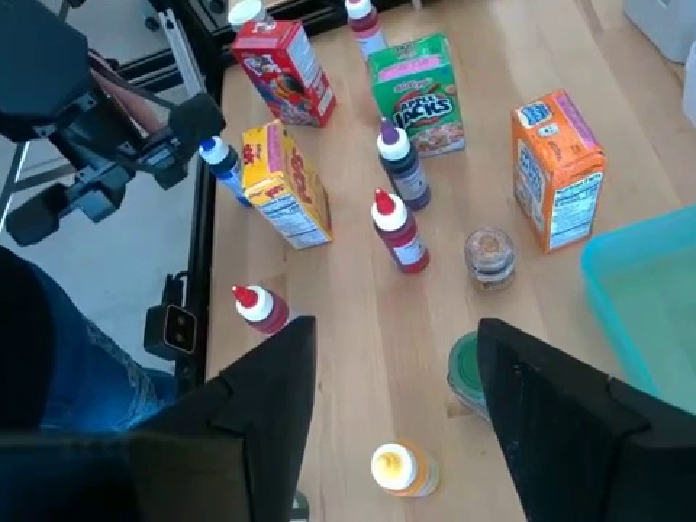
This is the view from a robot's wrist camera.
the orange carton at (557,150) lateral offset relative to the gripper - 12.9 cm right
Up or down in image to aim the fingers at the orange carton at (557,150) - Up
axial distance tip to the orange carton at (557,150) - 23.7 cm
